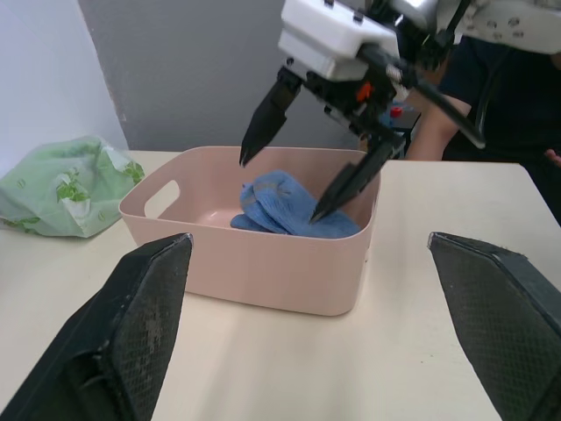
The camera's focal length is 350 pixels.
<question>What distance separates the point at 250,334 from the camera?</question>
<answer>0.301 m</answer>
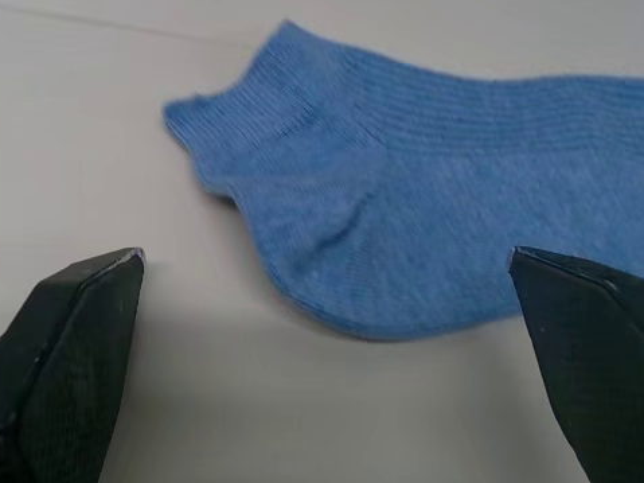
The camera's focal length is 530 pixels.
<question>What distance separates the point at 108,26 from the camera?</question>
<answer>0.150 m</answer>
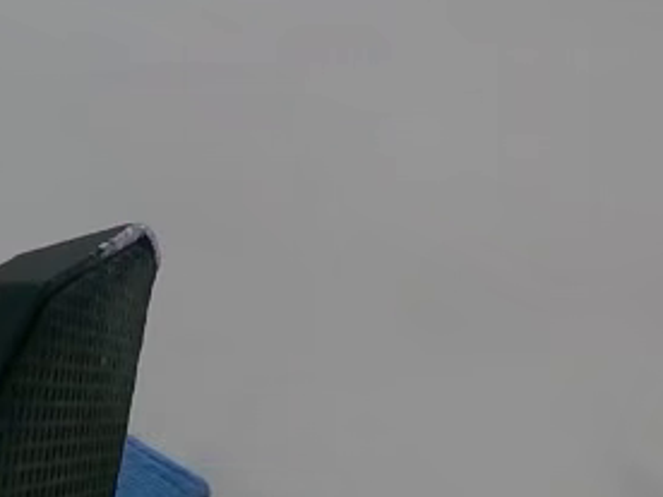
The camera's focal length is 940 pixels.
<question>What distance separates the point at 92,387 from the camera?</question>
<answer>0.086 m</answer>
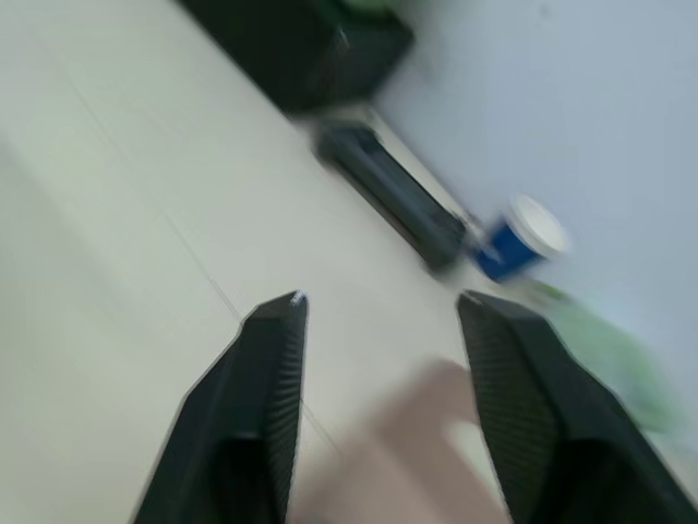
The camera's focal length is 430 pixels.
<question>What distance separates the point at 317,146 from the camera?</question>
<answer>0.464 m</answer>
